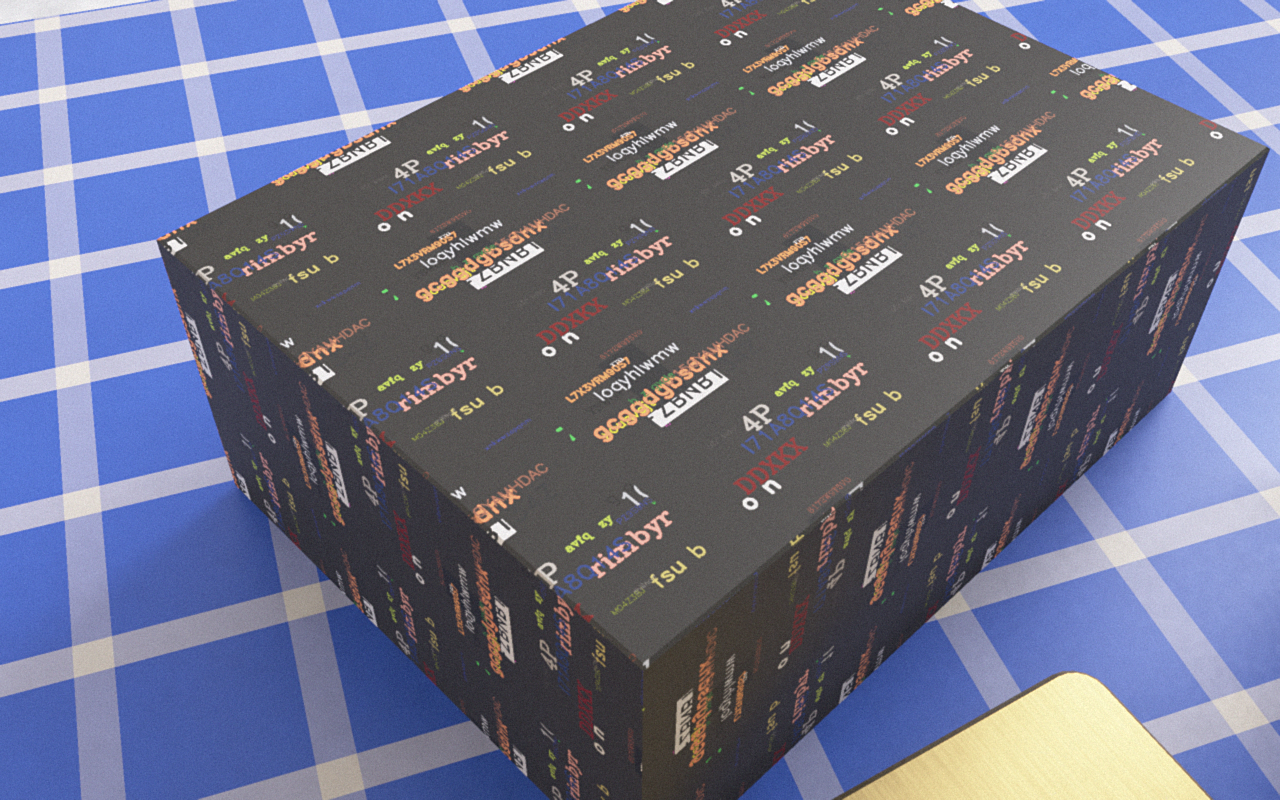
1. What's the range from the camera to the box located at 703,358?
0.298m
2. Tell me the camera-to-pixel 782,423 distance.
0.284m
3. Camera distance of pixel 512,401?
0.288m
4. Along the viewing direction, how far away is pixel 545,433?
0.282m
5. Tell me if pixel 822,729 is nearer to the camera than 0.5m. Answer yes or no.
yes
